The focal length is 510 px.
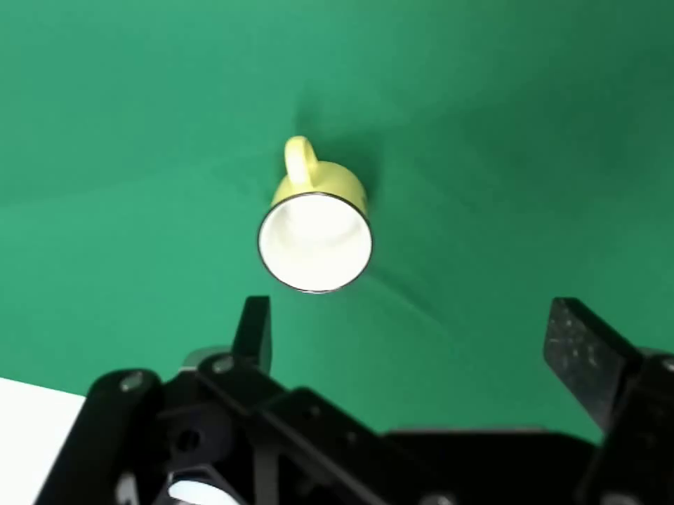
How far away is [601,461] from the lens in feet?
0.26

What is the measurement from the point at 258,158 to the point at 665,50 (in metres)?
0.34

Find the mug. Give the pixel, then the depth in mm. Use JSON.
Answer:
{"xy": [316, 238], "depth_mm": 485}

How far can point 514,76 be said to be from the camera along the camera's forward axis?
43.0 cm

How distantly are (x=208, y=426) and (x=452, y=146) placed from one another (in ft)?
1.30

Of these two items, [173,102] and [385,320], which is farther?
[385,320]

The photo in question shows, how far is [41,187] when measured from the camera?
1.631 ft

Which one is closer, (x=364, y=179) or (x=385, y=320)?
(x=364, y=179)

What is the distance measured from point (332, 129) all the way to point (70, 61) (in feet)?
0.76

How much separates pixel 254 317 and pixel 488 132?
1.223 ft

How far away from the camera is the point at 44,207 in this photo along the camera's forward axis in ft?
1.67

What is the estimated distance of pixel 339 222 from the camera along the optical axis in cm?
47.8

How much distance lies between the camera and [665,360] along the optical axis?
0.396 feet

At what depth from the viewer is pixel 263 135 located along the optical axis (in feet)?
1.52

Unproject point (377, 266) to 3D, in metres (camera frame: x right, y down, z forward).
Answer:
(0.041, 0.014, 0.532)

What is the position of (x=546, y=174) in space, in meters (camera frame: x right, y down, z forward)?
(0.189, -0.071, 0.474)

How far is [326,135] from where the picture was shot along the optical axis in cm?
46.0

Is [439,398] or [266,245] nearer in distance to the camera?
[266,245]
